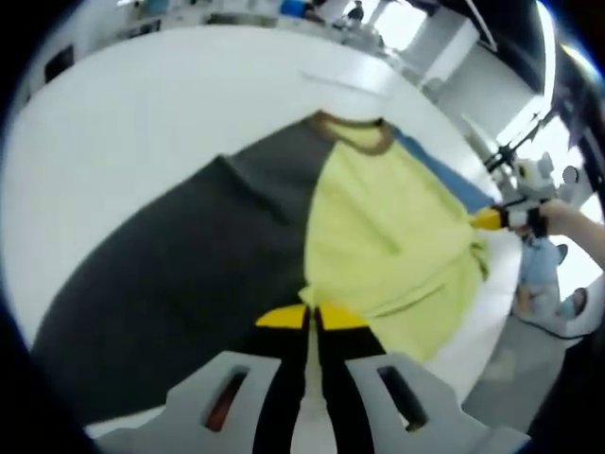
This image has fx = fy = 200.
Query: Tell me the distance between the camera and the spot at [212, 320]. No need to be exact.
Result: 4 in.
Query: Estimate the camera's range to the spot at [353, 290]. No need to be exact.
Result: 5 in.
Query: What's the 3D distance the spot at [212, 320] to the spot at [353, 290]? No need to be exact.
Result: 4 in.
